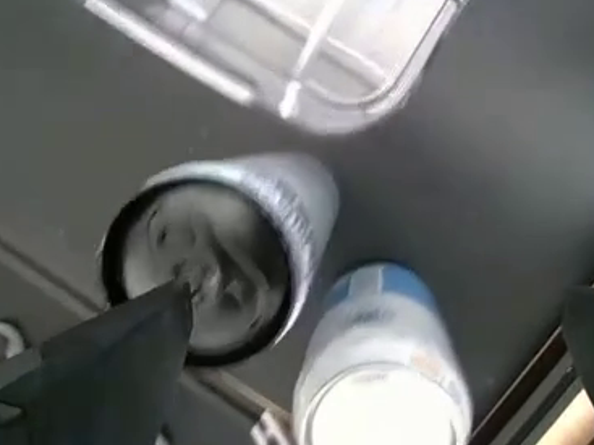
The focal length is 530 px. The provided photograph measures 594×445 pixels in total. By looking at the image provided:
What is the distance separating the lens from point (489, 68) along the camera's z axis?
0.272 meters

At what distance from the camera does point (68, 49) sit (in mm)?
304

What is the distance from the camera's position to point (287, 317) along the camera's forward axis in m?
0.148

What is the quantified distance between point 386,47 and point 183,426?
260 millimetres

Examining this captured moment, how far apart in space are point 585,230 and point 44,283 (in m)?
0.320

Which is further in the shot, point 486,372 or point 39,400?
point 486,372

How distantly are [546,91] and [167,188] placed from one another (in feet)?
0.704

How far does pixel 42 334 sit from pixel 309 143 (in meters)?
0.208

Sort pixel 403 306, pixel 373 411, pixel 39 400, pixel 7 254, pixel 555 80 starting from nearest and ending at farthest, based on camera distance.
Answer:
pixel 39 400, pixel 373 411, pixel 403 306, pixel 555 80, pixel 7 254

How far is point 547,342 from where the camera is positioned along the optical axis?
0.963 feet

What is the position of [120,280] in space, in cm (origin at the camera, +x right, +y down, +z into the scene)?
(-5.0, 1.7, 15.4)

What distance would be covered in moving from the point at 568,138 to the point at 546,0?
0.073 meters

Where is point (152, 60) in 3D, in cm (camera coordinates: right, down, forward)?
(-8.0, -9.1, 29.8)

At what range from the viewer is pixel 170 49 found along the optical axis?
0.295 meters

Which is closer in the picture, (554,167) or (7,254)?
(554,167)

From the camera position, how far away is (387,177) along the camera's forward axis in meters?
0.290

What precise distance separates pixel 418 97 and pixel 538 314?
140mm

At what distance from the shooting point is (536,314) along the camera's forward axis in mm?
292

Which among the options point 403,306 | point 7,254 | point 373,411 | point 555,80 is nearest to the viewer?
point 373,411

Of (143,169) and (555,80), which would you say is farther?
(143,169)

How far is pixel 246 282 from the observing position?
0.146 metres

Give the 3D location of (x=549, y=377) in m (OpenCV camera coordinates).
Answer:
(0.141, 0.087, 0.287)

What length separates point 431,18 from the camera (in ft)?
0.891
